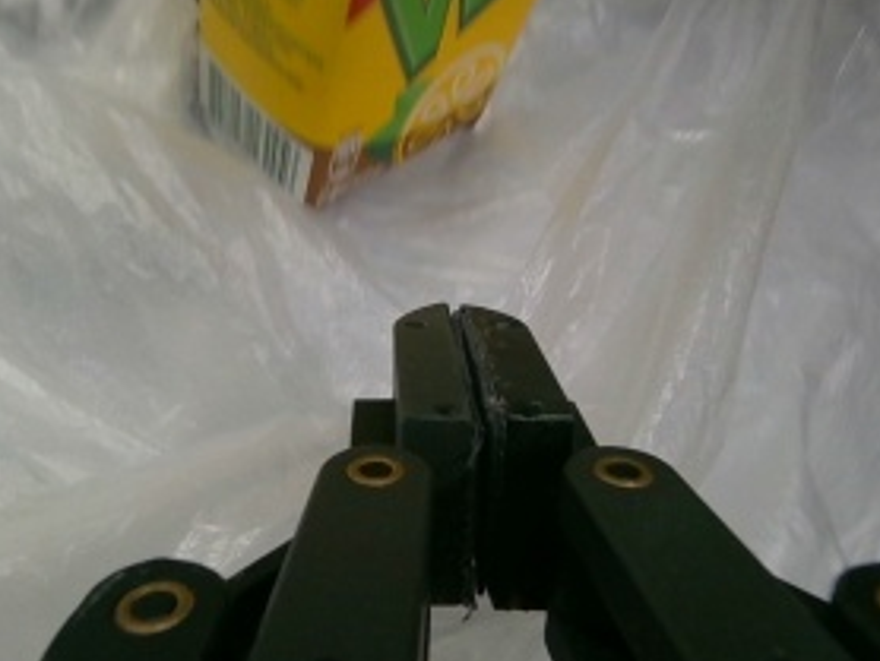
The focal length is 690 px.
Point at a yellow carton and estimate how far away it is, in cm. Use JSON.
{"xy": [349, 55], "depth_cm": 12.3}
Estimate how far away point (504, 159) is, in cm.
18.5
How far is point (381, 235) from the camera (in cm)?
16.5
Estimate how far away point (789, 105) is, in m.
0.220
